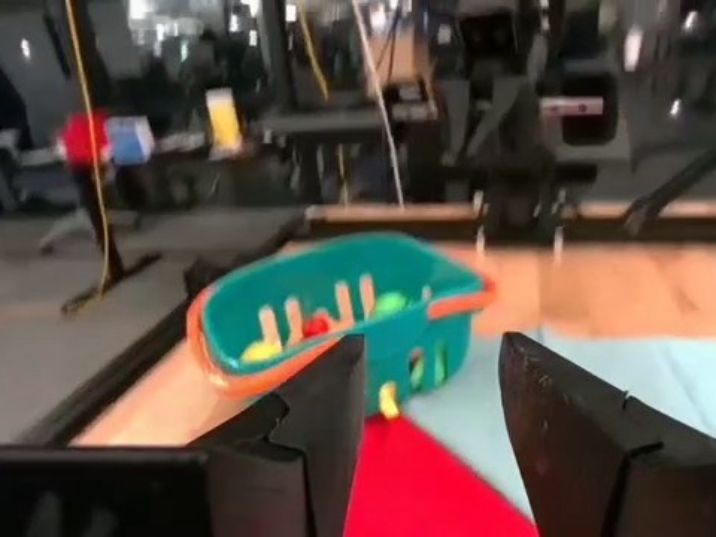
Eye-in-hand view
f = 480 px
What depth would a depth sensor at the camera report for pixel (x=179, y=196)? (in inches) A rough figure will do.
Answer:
Its depth is about 157 inches.
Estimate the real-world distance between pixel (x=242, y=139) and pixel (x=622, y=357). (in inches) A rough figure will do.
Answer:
~78 inches
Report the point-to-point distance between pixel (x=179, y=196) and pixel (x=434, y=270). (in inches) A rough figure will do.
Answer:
Somewhere around 153 inches.
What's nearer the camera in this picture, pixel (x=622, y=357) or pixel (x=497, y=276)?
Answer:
pixel (x=622, y=357)
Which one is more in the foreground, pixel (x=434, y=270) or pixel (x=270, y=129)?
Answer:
Should be pixel (x=434, y=270).
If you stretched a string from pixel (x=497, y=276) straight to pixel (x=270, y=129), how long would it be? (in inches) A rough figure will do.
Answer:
I'd say 29 inches.
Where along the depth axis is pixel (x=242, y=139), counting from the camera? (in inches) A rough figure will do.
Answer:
Approximately 84 inches.
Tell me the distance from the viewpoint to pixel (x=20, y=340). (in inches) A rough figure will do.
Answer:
About 96 inches from the camera.
